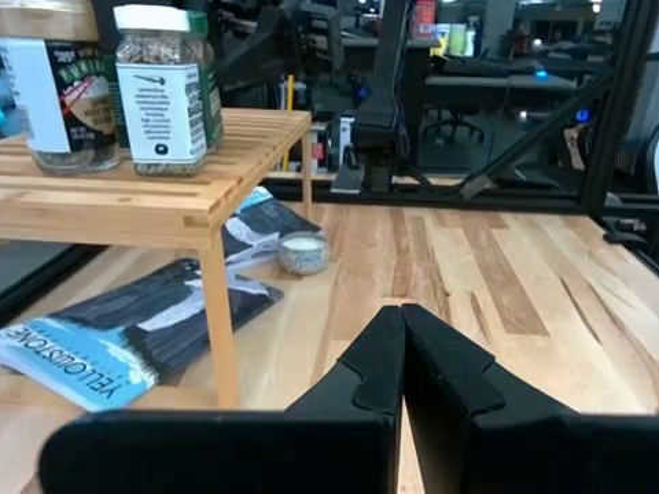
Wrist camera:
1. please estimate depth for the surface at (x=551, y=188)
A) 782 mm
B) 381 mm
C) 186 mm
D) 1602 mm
A
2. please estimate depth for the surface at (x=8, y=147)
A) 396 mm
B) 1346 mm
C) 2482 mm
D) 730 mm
A
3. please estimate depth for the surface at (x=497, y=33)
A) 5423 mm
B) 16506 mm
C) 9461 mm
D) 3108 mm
D
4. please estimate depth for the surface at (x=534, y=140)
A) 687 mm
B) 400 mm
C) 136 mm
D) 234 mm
A
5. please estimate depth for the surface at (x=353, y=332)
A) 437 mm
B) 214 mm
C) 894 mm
A
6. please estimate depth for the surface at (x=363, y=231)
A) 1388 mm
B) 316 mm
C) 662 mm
C
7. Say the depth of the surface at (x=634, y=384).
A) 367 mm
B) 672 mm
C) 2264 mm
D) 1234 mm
A
